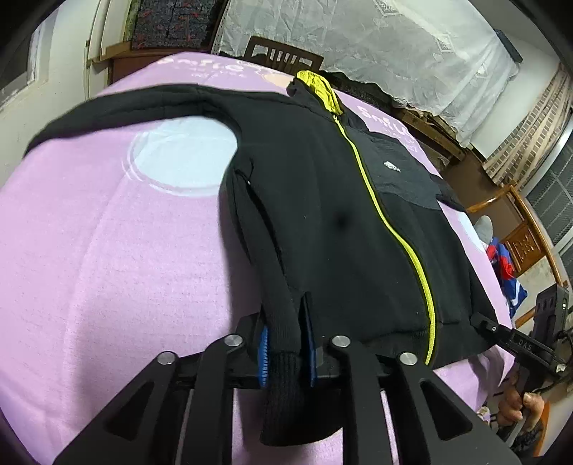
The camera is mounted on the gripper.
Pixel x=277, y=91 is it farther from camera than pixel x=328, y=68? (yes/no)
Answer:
No
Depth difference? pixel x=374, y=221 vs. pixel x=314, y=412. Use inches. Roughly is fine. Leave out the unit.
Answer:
6
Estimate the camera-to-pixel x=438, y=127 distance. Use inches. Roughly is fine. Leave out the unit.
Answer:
44
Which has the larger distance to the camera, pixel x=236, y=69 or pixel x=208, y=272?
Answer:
pixel x=236, y=69
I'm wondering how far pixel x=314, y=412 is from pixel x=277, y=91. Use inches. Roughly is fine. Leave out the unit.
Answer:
21
